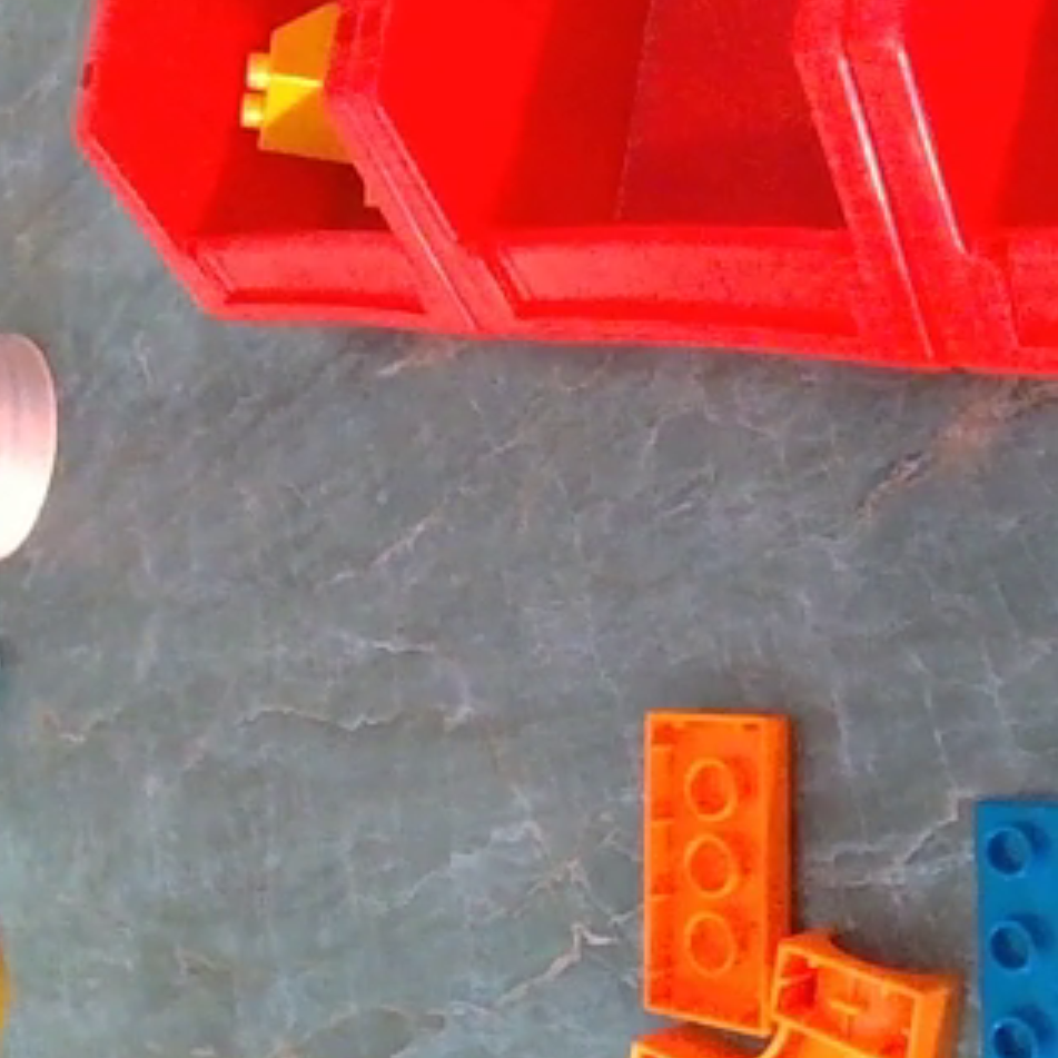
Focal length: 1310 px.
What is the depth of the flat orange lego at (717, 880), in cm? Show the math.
Real size ≈ 6.5 cm
Edges: (717, 712), (717, 1029)
Size in pixels = 1029 - 712 = 317 px
Distance = focal length × real size / size in pixels = 1310 × 6.5 / 317 = 26.9 cm
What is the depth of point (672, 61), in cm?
31.8
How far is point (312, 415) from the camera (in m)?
0.40
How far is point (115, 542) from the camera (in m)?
0.47
